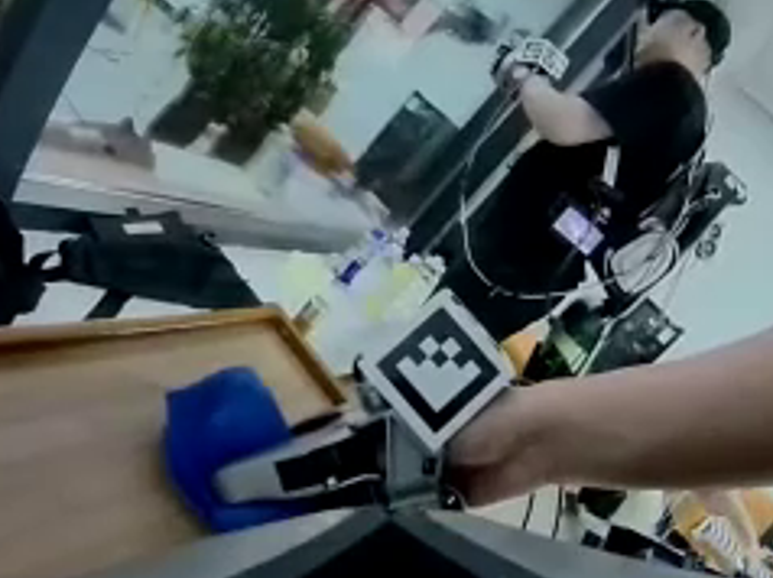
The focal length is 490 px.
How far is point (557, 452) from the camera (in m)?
0.262
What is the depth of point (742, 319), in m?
2.955
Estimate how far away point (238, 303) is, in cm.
98.2
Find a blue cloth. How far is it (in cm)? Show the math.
Pixel: (225, 417)
Opposite edges: (172, 478), (289, 428)
Apparent size = √((289 − 172)² + (478 − 428)²) = 127 px
Real size ≈ 8.1 cm
Distance = focal length × real size ÷ apparent size = 490 × 8.1 ÷ 127 = 31.3 cm
